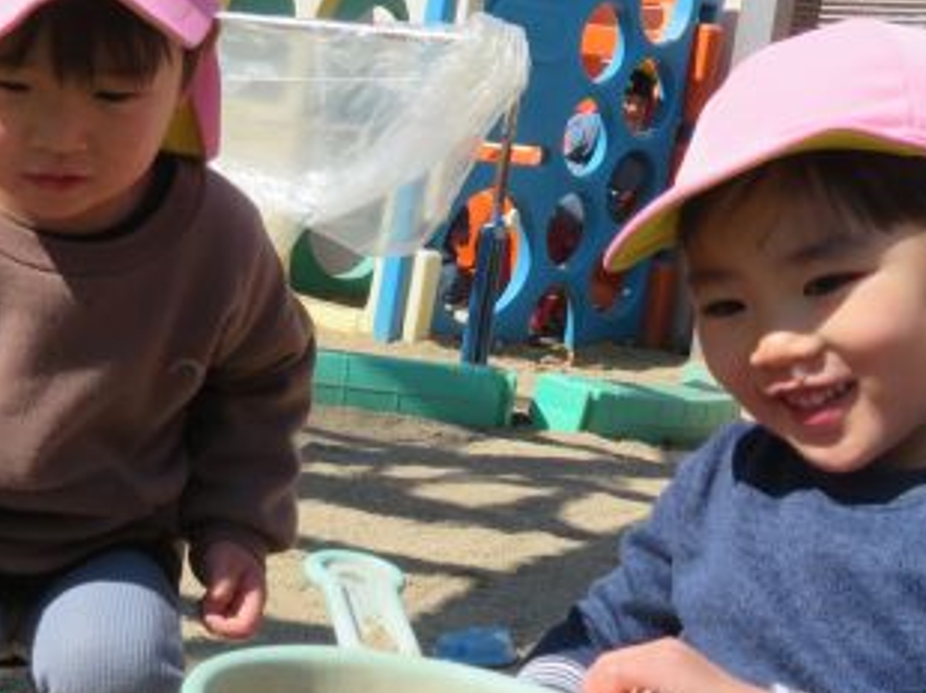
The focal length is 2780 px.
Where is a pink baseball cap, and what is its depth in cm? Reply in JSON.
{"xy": [864, 115], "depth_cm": 133.5}
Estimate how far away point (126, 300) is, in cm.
173.3
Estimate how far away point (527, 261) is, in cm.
534.0
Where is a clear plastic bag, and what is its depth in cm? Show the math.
Pixel: (362, 120)
Opposite edges: (222, 144), (521, 91)
Span in pixels = √((521 - 222)² + (144 - 91)²) = 304 px
True span ≈ 49.6 cm
Distance = focal length × true span / span in pixels = 2780 × 49.6 / 304 = 453.6 cm
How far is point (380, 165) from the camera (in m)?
4.50
